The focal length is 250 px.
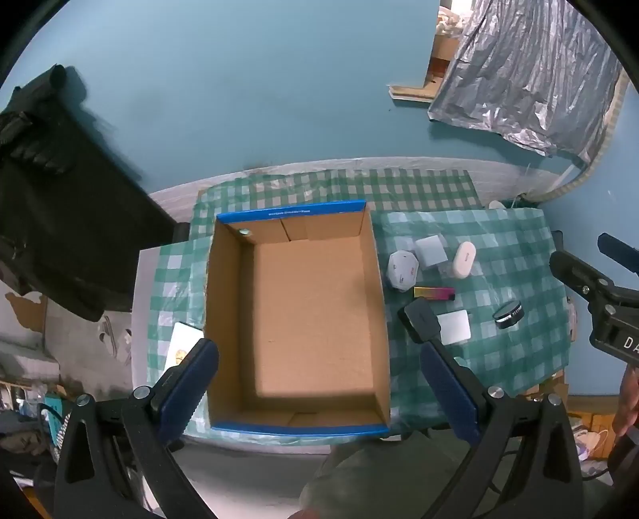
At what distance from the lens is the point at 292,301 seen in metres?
0.41

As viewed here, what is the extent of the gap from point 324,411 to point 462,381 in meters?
0.33

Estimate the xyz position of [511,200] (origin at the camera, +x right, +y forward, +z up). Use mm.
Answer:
(1127, 1058, 396)

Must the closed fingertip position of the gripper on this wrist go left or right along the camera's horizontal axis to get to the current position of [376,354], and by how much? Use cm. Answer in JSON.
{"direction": "right", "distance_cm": 8.3}

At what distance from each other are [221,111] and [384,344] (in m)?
0.75

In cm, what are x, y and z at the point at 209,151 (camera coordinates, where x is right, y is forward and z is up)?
(-39.1, 74.8, 42.1)

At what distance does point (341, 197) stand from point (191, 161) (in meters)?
0.59

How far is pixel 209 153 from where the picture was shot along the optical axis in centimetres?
75.8

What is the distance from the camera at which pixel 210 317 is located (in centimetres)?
30.3

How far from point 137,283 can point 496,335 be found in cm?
74.4

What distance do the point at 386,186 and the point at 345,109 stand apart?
0.33m

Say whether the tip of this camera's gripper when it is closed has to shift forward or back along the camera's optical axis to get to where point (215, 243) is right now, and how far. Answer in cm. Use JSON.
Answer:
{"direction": "forward", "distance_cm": 20.6}

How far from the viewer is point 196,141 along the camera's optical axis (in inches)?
27.17

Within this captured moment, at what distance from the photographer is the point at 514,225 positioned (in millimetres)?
420

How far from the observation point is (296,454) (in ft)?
2.94

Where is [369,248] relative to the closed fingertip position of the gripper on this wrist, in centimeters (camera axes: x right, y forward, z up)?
(7.4, 21.3, 6.4)

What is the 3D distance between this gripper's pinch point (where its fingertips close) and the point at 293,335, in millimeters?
271

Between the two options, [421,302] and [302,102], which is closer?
[421,302]

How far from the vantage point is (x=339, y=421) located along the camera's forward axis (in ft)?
0.94

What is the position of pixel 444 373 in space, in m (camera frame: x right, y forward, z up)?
(0.051, 0.083, -0.042)

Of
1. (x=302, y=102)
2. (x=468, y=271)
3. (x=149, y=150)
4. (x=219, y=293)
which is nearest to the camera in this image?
(x=219, y=293)

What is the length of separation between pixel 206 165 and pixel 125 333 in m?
1.13

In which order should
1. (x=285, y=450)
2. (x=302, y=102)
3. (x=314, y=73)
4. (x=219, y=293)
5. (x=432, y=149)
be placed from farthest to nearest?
(x=285, y=450) > (x=432, y=149) > (x=302, y=102) > (x=314, y=73) > (x=219, y=293)

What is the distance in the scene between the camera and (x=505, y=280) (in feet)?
1.27

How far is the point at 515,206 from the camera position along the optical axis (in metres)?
1.07

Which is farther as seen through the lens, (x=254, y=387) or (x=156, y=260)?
(x=156, y=260)

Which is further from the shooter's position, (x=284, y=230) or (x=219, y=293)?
(x=284, y=230)
